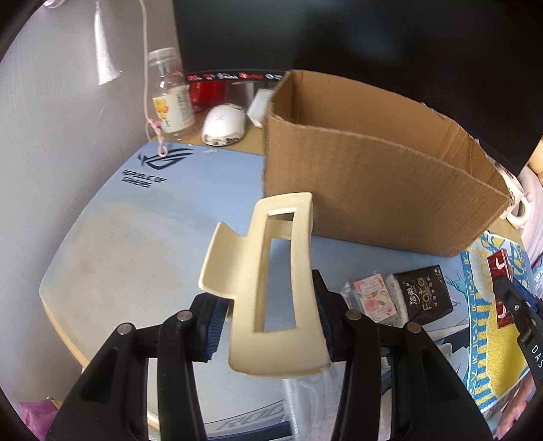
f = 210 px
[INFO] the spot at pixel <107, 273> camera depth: 15.4 centimetres
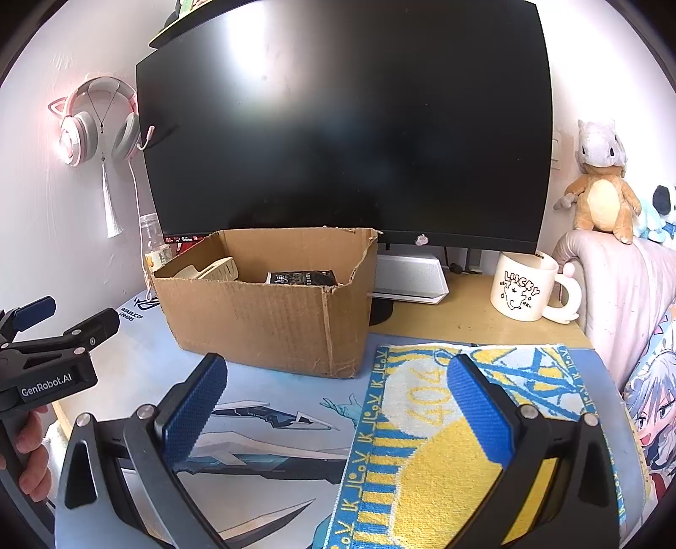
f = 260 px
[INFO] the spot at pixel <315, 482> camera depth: 14.7 centimetres
